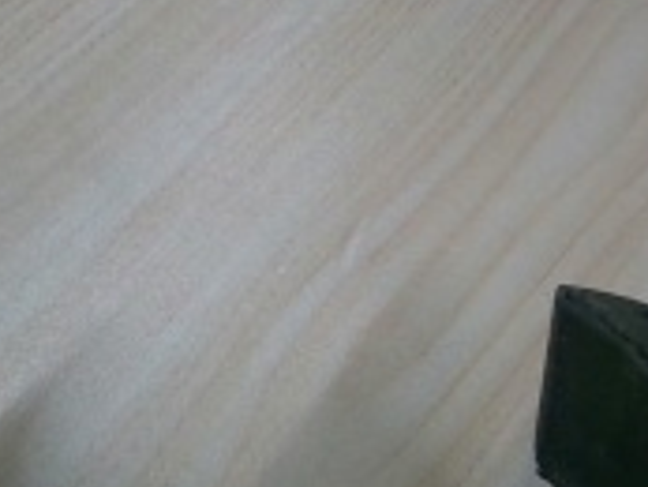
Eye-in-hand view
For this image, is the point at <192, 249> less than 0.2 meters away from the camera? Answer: Yes
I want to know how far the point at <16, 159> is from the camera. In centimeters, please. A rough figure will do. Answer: I'd say 13 centimeters.
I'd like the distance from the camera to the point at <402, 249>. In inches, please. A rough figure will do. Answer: I'd estimate 5 inches.
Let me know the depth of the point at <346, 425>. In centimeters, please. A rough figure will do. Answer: 12 centimeters, roughly.
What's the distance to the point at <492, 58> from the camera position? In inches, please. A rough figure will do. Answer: Roughly 6 inches from the viewpoint.
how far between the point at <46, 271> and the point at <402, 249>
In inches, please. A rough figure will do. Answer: roughly 2 inches
